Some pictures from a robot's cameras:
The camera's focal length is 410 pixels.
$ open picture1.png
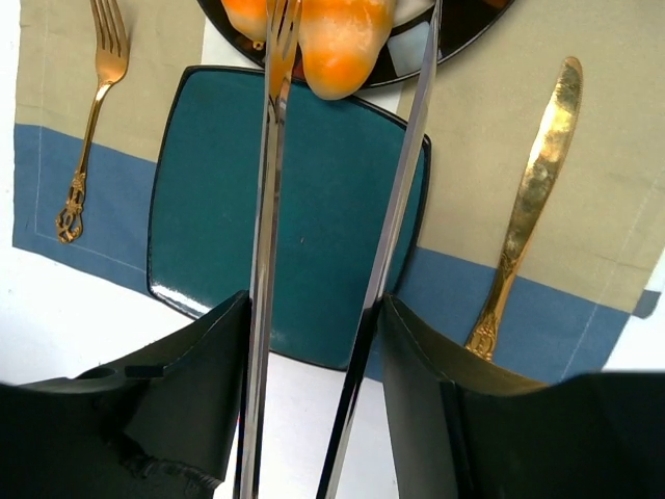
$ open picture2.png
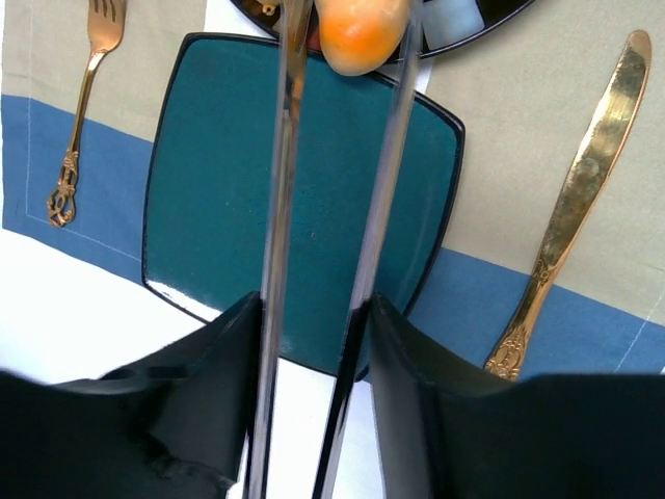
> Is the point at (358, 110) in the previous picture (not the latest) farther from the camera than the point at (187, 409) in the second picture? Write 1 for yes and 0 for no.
1
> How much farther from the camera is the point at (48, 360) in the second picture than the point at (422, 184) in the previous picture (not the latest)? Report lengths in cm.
11 centimeters
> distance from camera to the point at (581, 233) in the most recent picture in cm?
22 centimeters
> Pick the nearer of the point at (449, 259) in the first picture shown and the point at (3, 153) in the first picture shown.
the point at (449, 259) in the first picture shown
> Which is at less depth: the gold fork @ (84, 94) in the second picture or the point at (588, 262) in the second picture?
the point at (588, 262) in the second picture
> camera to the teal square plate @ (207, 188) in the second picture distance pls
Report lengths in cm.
26 centimeters
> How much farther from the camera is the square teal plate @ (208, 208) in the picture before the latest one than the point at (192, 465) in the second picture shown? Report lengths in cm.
21 centimeters
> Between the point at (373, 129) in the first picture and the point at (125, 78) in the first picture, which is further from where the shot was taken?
the point at (125, 78) in the first picture
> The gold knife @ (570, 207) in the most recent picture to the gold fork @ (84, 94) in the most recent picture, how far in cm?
32 centimeters
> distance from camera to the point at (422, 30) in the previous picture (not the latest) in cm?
23 centimeters
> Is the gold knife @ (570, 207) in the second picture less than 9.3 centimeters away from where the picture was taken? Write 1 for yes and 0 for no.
0
